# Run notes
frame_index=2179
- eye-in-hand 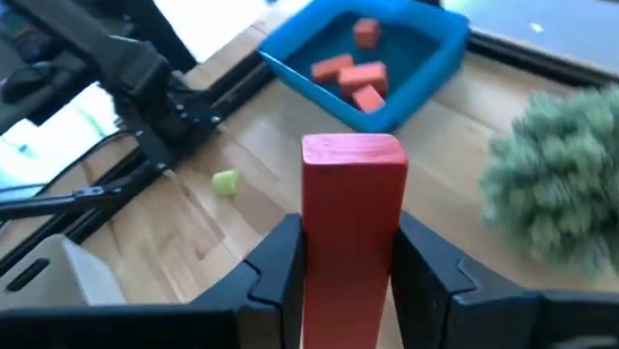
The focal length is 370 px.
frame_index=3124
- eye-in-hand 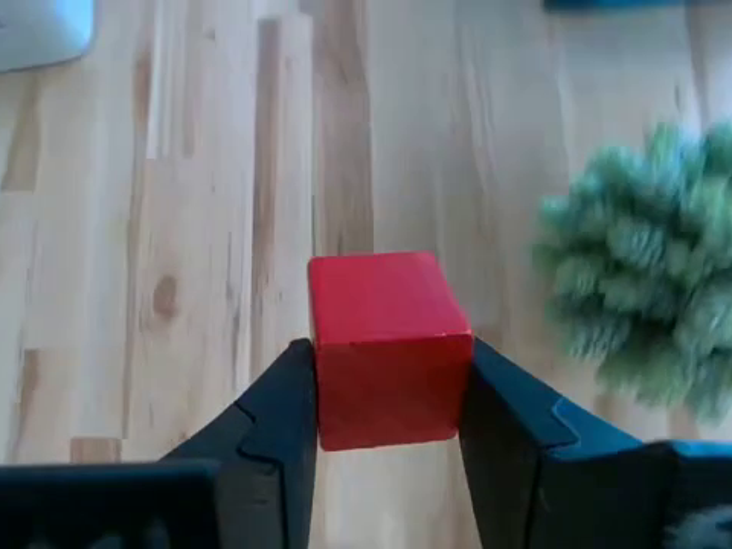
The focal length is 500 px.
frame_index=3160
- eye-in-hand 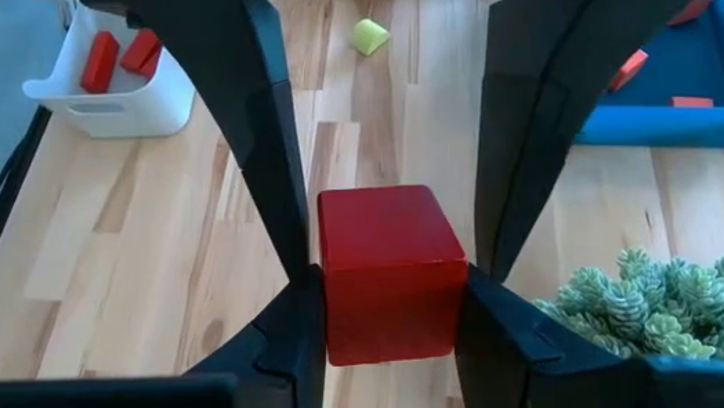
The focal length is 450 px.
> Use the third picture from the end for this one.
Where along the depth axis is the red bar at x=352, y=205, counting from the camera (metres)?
About 0.088 metres.
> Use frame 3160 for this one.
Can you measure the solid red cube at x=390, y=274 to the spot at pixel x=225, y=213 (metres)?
About 0.362 metres.
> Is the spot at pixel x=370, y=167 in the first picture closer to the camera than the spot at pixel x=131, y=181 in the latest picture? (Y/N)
Y.
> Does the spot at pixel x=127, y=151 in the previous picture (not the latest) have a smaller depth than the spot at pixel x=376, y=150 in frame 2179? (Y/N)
N.
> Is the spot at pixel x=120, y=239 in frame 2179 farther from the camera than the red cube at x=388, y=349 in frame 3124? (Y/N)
Y.
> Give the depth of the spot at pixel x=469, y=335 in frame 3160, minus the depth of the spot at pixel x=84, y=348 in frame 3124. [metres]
-0.274 metres.
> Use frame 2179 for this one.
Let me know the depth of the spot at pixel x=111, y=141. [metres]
About 0.667 metres.
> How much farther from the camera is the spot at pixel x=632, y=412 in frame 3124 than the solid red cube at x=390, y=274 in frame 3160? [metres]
0.224 metres.
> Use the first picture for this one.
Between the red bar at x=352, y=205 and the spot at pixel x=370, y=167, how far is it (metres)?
About 0.011 metres.
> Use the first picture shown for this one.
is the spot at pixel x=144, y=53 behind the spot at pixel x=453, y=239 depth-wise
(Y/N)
Y.
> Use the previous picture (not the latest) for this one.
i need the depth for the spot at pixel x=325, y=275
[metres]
About 0.109 metres.
